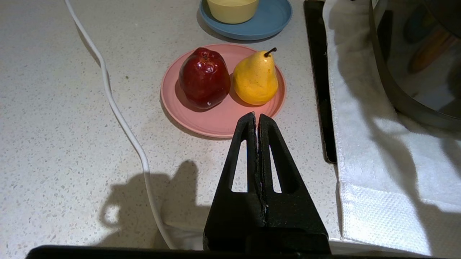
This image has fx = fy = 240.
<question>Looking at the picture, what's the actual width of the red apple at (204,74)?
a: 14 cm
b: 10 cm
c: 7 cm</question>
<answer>c</answer>
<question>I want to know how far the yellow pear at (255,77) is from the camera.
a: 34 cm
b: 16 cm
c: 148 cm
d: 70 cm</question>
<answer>a</answer>
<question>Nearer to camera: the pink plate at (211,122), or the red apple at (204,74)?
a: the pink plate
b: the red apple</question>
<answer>b</answer>
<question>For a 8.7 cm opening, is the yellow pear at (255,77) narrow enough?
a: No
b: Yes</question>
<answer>b</answer>
